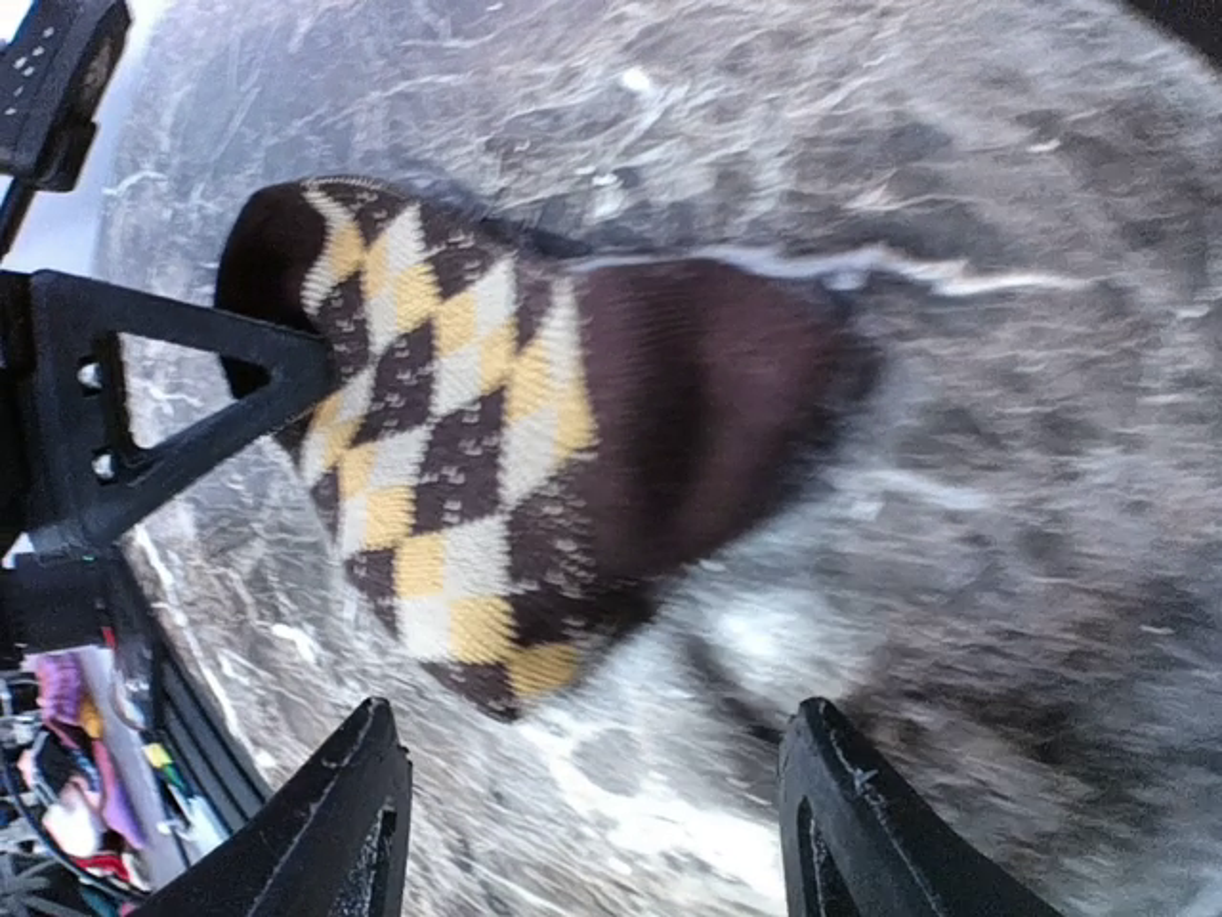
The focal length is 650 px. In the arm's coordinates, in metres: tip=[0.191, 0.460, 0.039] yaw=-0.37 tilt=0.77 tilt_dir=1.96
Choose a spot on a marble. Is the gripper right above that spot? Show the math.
Marble: pixel (990, 574)
Going straight down, the gripper lands at: (674, 738)
Gap right in the picture ≈ 0.055 m
Gap up in the picture ≈ 0.033 m
Picture right, in the arm's axes = (cos(yaw), sin(yaw)) = (cos(-0.37), sin(-0.37)) = (0.932, -0.362)
Picture up, in the arm's axes = (-sin(yaw), cos(yaw)) = (0.362, 0.932)
Move = gap right · picture right + gap up · picture up = 0.055 · (0.932, -0.362) + 0.033 · (0.362, 0.932) = (0.063, 0.011) m
New position = tip + move = (0.191, 0.460) + (0.063, 0.011) = (0.254, 0.471) m
Length of the move = √(0.063² + 0.011²) = 0.064 m
Lined up (within 0.02 m)? 0.064 ≥ 0.02, so no
